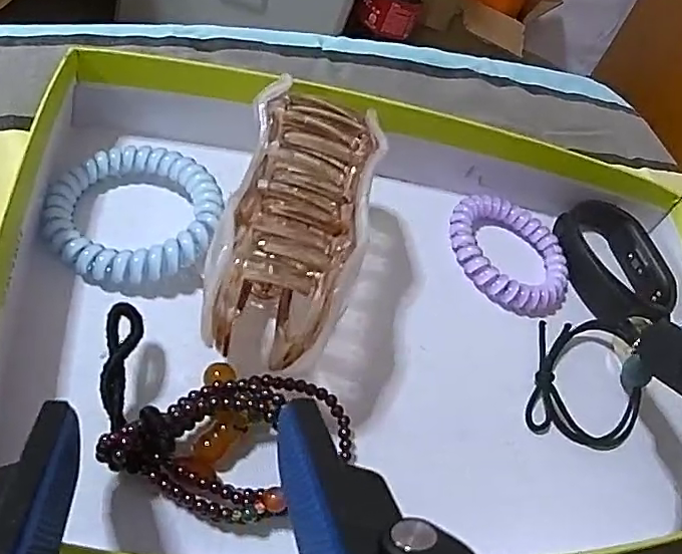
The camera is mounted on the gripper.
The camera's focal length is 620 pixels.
I need to know: is the teal bead at (x=635, y=370) nearer the camera than pixel (x=642, y=85) is? Reply YES or NO. YES
Which of pixel (x=321, y=225) or pixel (x=433, y=94) is the shorter distance from the camera? pixel (x=321, y=225)
Not the pixel distance, the real one: how far is the teal bead at (x=635, y=370) from pixel (x=43, y=472) (centimeters)? 20.8 centimetres
distance camera pixel (x=535, y=550)
Measure in centimeters. 17.1 centimetres
How distant is pixel (x=321, y=225) from pixel (x=174, y=326) (centimeters)? 5.4 centimetres
